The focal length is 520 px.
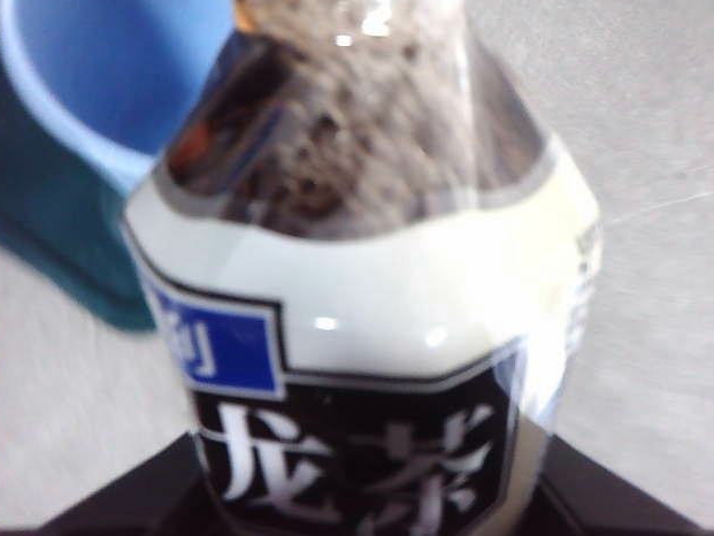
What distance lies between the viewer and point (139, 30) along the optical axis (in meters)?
0.18

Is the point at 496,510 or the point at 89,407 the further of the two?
the point at 89,407

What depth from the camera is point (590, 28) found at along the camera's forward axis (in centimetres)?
35.7

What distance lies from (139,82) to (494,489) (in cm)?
19.3

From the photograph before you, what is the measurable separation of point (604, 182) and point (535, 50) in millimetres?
99

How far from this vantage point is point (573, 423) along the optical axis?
1.060 ft

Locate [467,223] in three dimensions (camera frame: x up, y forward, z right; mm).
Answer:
(7, 87, 19)

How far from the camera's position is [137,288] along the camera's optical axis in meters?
0.23

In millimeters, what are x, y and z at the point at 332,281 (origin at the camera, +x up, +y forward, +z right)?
(-1, 43, -2)

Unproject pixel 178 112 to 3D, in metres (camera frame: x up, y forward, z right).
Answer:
(0.066, 0.219, -0.075)

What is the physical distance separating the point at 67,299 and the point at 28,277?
17 mm

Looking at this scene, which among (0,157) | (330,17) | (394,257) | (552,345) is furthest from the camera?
(0,157)

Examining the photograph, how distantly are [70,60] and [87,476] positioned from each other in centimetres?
16.8

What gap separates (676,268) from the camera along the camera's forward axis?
14.51 inches

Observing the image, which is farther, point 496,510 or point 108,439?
point 108,439

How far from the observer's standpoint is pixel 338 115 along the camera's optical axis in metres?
0.05

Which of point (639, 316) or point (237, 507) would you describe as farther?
point (639, 316)

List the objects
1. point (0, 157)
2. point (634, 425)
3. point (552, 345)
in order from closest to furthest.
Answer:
point (552, 345) < point (0, 157) < point (634, 425)

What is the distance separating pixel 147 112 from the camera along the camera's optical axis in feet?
0.69

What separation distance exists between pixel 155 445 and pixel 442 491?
0.22 metres

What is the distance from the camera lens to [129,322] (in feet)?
0.76

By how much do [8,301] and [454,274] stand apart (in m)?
0.23

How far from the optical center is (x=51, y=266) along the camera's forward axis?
8.72 inches
